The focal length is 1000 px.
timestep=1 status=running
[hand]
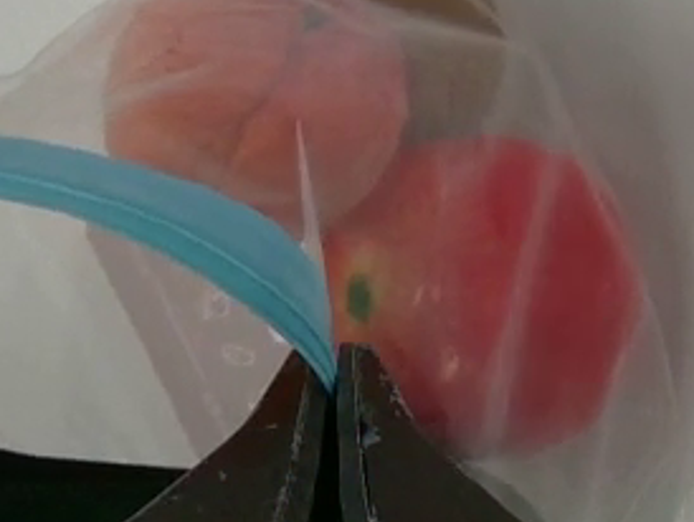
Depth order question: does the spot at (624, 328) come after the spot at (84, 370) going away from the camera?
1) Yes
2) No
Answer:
2
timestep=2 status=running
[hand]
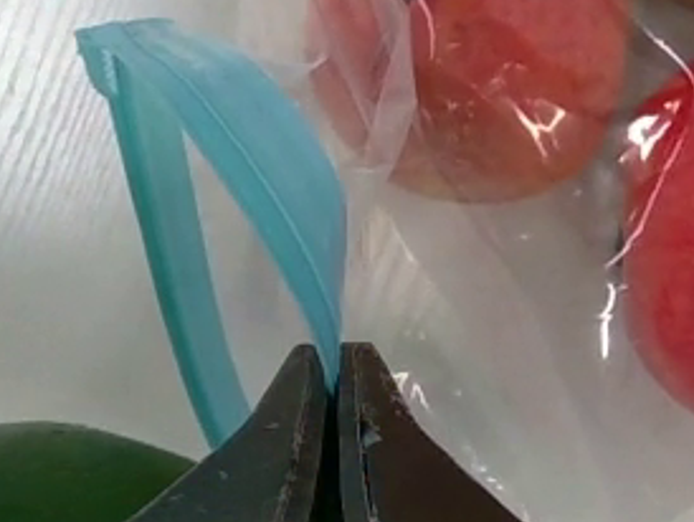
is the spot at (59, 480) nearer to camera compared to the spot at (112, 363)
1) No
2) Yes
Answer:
2
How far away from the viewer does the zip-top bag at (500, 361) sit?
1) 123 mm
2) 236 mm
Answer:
2
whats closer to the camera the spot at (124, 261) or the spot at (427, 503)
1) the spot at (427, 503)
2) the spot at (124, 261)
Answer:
1
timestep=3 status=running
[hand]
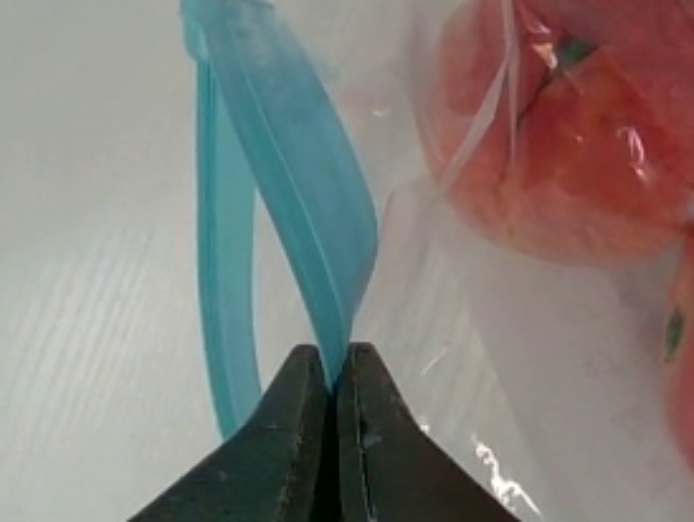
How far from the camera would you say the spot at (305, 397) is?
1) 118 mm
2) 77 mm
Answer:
1
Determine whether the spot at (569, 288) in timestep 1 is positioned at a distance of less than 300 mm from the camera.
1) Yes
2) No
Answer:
1
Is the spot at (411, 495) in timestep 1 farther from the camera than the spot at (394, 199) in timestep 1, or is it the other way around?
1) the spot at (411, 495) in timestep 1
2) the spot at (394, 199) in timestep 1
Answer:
2
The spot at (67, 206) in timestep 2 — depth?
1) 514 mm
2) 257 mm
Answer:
2
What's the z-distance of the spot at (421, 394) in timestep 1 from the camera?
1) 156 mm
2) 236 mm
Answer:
2
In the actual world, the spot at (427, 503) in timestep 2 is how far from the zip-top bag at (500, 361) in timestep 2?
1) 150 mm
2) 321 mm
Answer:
1
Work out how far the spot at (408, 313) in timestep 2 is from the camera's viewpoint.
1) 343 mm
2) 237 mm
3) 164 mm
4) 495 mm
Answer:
2
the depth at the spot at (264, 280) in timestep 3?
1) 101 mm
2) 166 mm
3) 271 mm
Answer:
3
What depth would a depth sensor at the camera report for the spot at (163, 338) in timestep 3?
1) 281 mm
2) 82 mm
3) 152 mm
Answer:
1
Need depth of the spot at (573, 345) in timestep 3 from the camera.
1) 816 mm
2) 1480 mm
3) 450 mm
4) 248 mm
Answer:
4
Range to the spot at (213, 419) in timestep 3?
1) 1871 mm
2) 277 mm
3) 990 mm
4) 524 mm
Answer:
2
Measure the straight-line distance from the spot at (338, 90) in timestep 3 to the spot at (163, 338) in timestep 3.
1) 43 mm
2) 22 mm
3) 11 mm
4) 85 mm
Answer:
4
